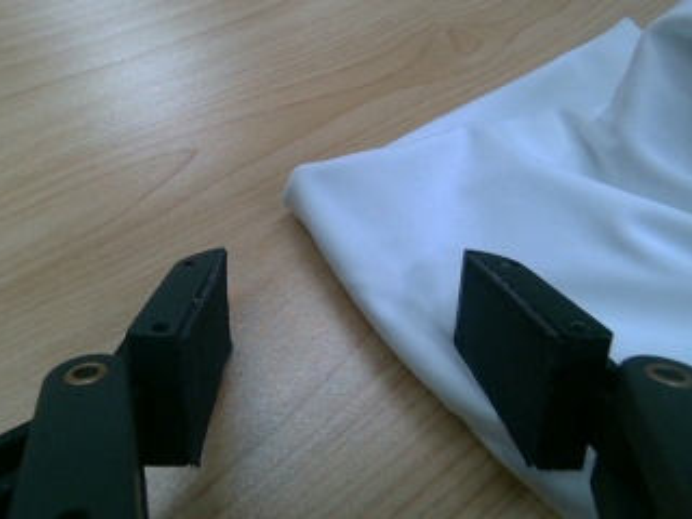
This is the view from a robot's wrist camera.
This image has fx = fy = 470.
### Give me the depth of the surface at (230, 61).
15.5 centimetres.

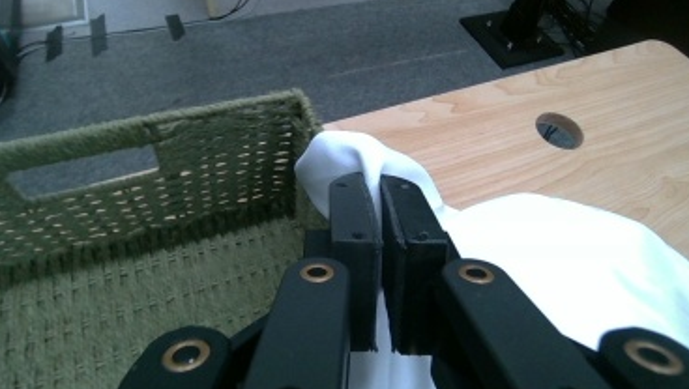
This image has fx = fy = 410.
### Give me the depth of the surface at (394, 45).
146.1 centimetres.

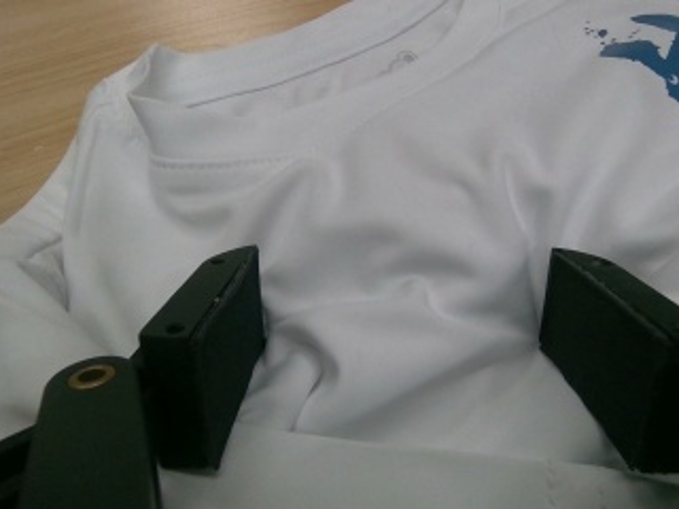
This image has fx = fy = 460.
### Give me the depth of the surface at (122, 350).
8.8 centimetres.

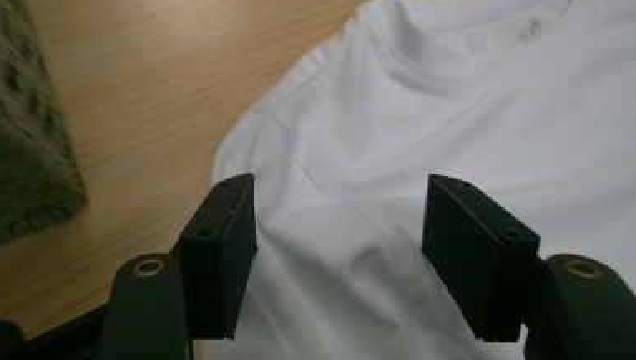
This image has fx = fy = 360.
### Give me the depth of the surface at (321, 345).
9.0 centimetres.

